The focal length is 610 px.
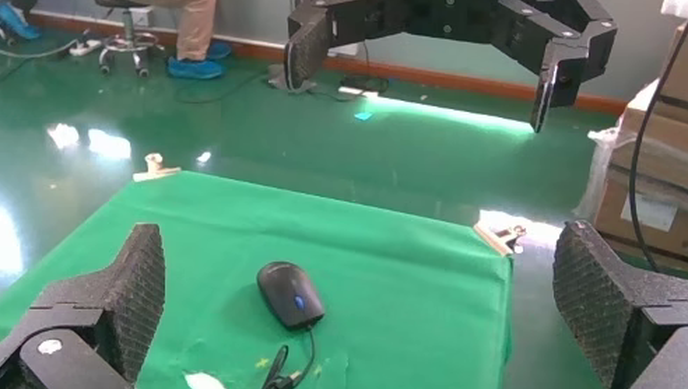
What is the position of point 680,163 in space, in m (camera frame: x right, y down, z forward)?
(1.002, -0.094, 1.846)

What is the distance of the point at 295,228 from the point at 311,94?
245.7cm

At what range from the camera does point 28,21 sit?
401.1cm

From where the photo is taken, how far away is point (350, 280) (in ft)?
2.602

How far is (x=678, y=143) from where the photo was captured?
1821 mm

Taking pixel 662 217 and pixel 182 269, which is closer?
pixel 182 269

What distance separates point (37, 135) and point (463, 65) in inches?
85.24

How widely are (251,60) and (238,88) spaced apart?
0.424 meters

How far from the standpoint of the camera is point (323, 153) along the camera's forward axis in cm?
271.5

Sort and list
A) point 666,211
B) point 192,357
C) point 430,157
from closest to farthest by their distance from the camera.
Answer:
point 192,357 → point 666,211 → point 430,157

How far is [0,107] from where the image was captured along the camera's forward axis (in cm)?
298.0

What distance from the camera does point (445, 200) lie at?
242.3cm

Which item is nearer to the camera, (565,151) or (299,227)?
(299,227)

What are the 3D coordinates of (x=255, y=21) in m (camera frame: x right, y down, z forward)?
(-0.526, -1.015, 3.582)

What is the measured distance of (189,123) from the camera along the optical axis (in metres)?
2.919

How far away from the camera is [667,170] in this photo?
6.155 feet

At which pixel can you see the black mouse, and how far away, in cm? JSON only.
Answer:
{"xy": [291, 293], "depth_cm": 72.8}

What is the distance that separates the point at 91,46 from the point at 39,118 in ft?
3.220
